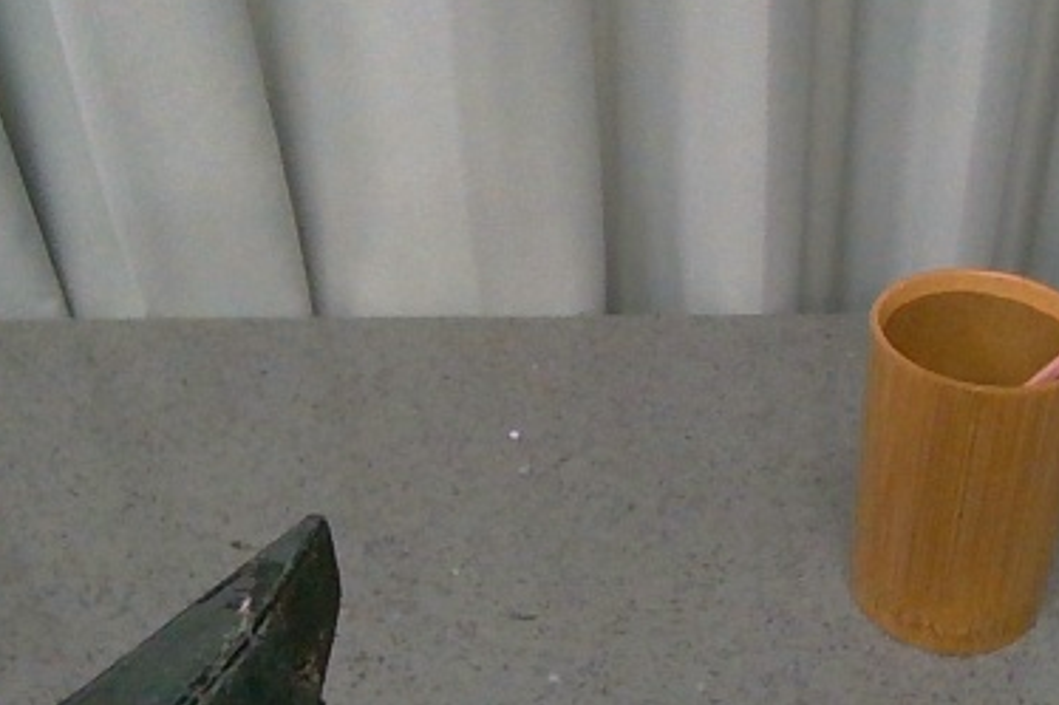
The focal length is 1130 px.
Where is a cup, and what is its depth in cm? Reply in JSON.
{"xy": [964, 448], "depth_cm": 38.6}
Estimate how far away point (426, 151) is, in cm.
59.9
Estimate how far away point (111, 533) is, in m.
0.499
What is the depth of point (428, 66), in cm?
57.0
